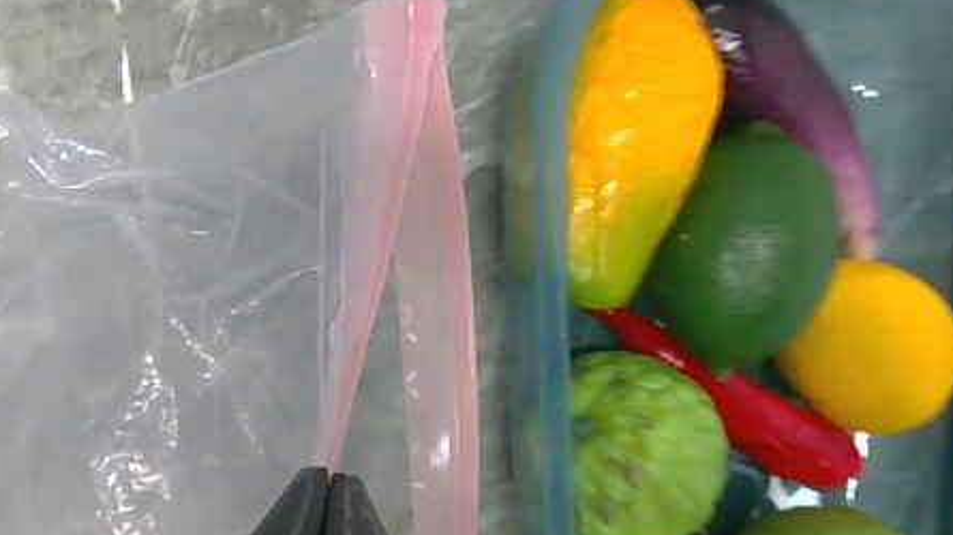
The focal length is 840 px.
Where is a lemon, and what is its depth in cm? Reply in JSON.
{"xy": [879, 354], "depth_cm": 33.0}
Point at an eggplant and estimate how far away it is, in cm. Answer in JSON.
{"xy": [780, 84], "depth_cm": 30.3}
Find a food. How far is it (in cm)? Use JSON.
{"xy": [647, 80], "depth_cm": 26.2}
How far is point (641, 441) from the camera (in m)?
0.280
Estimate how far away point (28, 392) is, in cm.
26.8
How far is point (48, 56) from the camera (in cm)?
25.4
